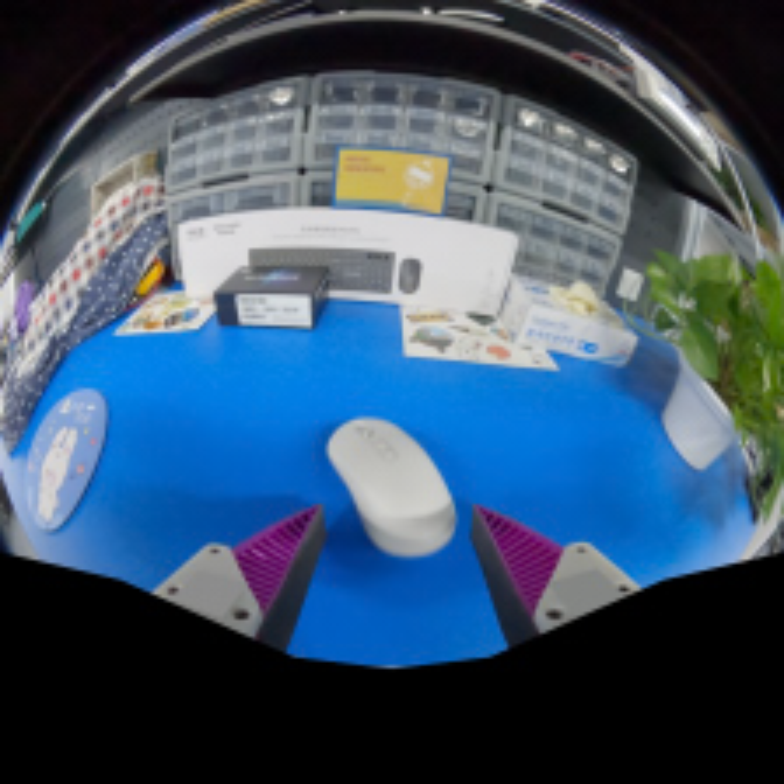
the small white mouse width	2 in
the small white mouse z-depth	7 in
